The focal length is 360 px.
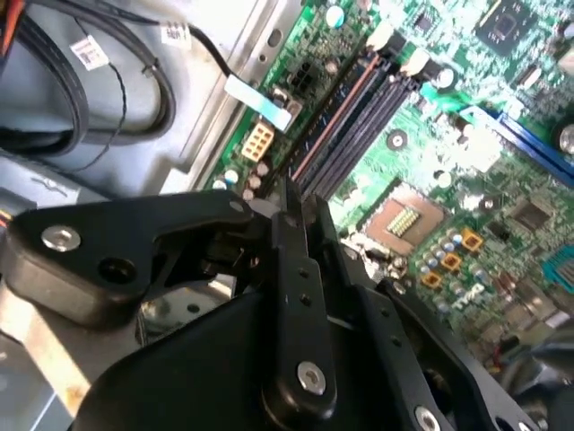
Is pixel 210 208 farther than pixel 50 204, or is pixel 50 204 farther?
pixel 50 204

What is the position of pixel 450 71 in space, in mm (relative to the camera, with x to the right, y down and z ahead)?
(84, -73, 180)

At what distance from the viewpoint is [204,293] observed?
0.262 metres

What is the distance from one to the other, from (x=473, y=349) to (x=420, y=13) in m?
0.240

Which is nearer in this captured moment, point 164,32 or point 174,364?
point 174,364

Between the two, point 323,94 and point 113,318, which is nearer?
point 113,318

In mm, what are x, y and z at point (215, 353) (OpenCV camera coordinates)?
(-13, 26, 67)

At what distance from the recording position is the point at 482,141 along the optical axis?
198mm

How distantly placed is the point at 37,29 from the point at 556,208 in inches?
11.70

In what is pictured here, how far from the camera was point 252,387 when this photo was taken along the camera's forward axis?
0.064 metres

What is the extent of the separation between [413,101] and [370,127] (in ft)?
0.087

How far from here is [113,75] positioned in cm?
19.2

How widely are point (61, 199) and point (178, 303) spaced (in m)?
0.130

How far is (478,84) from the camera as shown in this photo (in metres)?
0.183

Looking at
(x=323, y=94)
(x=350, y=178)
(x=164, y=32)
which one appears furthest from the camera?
(x=350, y=178)

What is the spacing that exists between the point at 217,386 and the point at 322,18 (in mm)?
166

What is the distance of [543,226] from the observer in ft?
0.740

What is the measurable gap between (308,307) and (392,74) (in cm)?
14.1

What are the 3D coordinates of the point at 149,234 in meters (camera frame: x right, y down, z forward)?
(-0.031, 0.004, 0.080)

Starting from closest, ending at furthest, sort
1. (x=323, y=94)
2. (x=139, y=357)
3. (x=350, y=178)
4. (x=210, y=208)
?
(x=139, y=357)
(x=210, y=208)
(x=323, y=94)
(x=350, y=178)

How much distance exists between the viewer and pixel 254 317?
3.18 inches

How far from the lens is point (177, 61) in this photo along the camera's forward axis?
0.624ft

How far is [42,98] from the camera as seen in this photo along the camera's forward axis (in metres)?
0.196
